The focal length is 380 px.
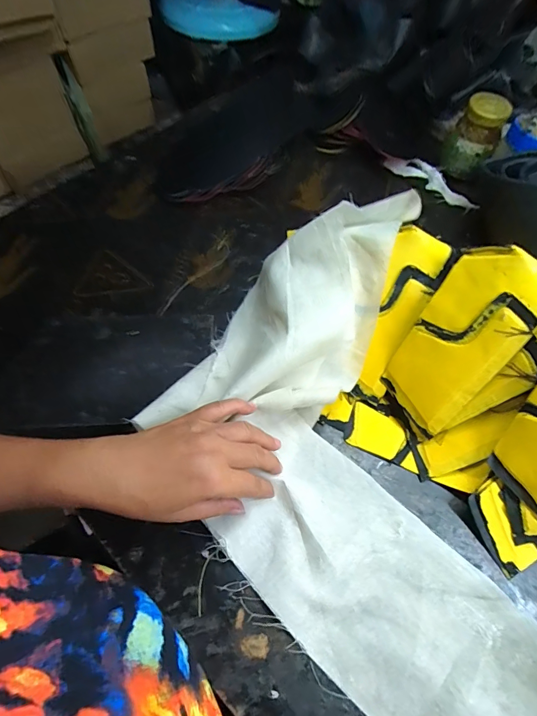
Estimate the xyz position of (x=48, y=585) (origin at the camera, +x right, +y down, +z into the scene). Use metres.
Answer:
(-0.147, 0.153, 0.248)

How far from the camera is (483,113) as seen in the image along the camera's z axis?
1.656ft

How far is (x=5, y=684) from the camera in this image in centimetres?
17.4

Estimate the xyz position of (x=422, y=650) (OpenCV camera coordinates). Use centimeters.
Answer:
(12.7, 24.1, 29.6)

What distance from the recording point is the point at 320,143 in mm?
607

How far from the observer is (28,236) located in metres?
0.525

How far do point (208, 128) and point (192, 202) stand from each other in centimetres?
14.0

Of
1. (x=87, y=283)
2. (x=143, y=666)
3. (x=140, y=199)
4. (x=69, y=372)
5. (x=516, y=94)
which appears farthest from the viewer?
(x=516, y=94)

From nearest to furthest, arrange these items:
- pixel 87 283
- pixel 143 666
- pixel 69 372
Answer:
pixel 143 666
pixel 69 372
pixel 87 283

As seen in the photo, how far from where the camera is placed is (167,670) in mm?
258

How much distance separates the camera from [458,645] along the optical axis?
297mm

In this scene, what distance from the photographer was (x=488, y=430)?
0.344 m

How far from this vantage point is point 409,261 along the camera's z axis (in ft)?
1.199

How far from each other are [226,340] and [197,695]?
0.998ft

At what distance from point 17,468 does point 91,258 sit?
0.311 m

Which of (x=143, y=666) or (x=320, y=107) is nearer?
(x=143, y=666)

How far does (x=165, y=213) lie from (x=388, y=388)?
0.382m

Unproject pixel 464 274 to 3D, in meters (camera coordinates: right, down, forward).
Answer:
(0.169, -0.070, 0.333)

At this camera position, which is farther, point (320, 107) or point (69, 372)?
point (320, 107)

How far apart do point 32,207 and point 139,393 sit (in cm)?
33.8

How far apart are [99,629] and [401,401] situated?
31.3 centimetres

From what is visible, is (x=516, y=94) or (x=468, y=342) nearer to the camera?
(x=468, y=342)

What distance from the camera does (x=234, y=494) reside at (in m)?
0.297
